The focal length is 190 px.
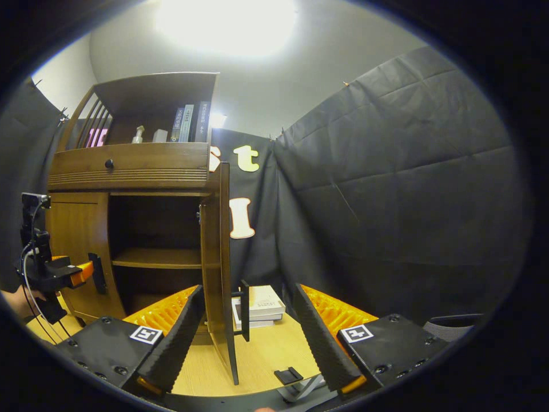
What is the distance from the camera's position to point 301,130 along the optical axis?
1.170 metres

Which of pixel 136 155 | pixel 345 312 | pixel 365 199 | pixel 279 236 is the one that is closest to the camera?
pixel 345 312

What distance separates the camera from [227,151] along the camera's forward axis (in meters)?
1.363

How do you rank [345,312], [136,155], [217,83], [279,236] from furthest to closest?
[279,236] → [217,83] → [136,155] → [345,312]

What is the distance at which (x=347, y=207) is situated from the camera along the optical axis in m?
0.784

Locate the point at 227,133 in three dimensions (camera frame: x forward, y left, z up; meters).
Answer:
(1.472, 0.394, 0.740)

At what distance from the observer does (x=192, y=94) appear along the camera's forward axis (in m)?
0.617

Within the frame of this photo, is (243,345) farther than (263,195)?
No

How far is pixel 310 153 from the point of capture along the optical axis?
106.6cm

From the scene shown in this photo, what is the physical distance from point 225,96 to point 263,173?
3.238ft

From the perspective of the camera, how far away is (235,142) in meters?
1.448

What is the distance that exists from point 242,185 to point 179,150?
85.6 centimetres

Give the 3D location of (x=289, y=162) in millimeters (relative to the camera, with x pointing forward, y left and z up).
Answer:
(1283, -110, 351)

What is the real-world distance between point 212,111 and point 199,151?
0.626 feet

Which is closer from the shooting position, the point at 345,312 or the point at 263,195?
the point at 345,312

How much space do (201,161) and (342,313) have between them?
0.487 meters

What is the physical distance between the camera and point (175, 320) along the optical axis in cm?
8.0

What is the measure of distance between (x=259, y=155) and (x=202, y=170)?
1.094 meters

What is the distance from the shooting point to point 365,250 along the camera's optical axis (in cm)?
67.9

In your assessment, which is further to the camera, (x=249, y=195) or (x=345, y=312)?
(x=249, y=195)

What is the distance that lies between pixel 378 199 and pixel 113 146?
935 mm

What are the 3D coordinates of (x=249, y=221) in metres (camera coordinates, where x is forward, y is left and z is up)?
(1.233, 0.172, -0.122)

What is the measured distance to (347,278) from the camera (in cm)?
74.3
